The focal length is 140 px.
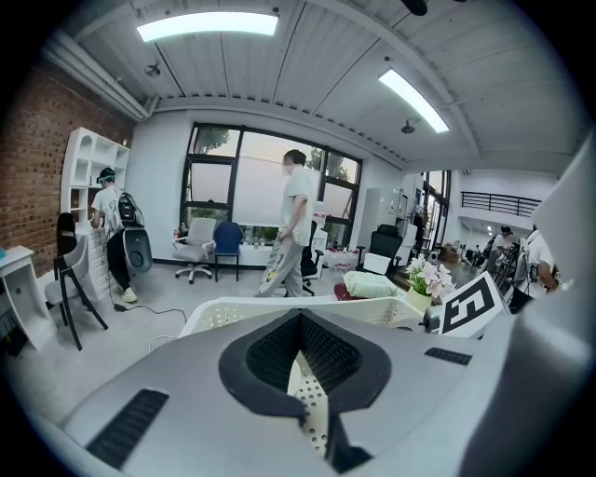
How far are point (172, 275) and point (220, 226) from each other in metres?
1.036

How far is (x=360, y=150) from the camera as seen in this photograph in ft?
8.125

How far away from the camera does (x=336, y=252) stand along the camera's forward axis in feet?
8.752

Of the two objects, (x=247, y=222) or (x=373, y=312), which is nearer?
(x=373, y=312)

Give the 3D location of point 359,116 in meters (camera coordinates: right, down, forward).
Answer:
(1.023, -2.057, 1.769)

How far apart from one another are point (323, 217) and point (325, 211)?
124 millimetres

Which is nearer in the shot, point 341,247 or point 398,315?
point 398,315

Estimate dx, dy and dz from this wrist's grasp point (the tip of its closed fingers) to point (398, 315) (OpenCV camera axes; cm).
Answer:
(19.5, 9.7, 12.0)

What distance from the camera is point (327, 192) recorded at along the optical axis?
285.0 centimetres

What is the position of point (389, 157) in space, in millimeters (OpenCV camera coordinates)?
(2094, -1903, 2610)

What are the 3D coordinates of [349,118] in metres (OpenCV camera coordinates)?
(0.886, -2.102, 1.887)

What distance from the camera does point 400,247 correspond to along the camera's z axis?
265.1cm

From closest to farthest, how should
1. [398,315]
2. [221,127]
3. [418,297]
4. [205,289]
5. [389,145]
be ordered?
[398,315]
[418,297]
[205,289]
[221,127]
[389,145]

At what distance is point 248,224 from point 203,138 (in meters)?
1.832

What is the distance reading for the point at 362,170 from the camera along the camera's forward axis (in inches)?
110.82

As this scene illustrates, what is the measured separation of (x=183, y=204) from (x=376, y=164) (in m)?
3.964

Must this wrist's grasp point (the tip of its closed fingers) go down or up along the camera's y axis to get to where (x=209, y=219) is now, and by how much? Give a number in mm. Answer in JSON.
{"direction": "up", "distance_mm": 385}

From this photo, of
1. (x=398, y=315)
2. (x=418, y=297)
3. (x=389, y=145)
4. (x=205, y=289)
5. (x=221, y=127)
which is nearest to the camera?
(x=398, y=315)

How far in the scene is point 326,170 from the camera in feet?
8.801

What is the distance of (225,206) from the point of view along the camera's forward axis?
2.303 m

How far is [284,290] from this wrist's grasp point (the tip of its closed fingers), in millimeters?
1913

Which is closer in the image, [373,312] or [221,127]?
[373,312]

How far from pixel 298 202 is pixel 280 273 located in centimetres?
66.6

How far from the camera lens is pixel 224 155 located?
2.104 metres

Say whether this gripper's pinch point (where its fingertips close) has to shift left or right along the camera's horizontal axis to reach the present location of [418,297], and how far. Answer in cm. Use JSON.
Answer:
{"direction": "right", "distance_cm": 42.9}

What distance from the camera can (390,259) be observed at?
1904mm

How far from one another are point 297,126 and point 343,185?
151.2cm
